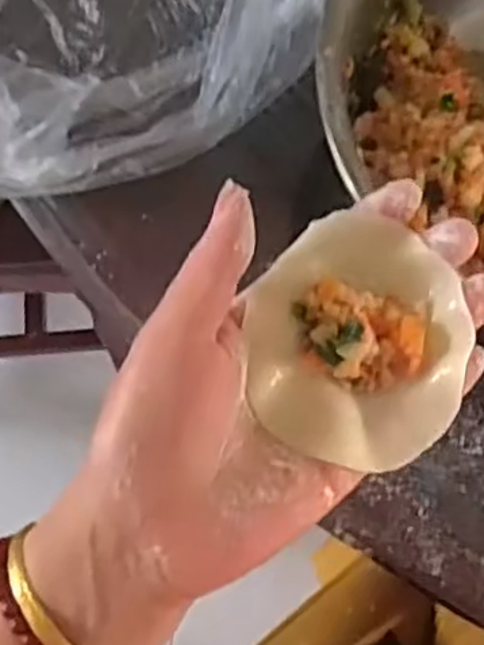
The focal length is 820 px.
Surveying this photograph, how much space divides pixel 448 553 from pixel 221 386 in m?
0.15

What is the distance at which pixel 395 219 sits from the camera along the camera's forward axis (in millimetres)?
282

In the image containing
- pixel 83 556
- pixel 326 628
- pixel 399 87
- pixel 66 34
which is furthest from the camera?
pixel 326 628

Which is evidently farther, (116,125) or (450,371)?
(116,125)

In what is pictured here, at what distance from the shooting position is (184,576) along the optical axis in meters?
0.25

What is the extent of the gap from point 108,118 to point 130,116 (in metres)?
0.01

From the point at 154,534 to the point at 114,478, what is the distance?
0.02m

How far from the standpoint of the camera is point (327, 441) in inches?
10.38

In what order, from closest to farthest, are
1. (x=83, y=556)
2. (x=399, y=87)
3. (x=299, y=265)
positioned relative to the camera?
(x=83, y=556)
(x=299, y=265)
(x=399, y=87)

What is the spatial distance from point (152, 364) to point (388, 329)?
8.0cm

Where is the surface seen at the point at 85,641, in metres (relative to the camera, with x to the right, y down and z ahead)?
(-0.048, 0.098, 0.248)

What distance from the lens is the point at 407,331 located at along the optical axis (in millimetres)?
268

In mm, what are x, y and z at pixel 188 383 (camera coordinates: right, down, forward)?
(-16, 18, 246)

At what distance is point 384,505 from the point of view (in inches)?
13.74

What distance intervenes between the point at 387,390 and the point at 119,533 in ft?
0.32

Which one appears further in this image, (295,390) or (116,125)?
(116,125)

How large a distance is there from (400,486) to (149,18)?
0.26m

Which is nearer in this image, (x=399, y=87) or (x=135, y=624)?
(x=135, y=624)

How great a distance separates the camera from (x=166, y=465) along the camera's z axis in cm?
24.1

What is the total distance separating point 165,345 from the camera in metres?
0.25

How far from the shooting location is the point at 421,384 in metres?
0.27

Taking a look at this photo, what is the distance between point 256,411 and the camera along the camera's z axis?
0.875 feet

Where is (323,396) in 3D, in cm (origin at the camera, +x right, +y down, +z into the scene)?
(2.7, 2.5, 26.7)
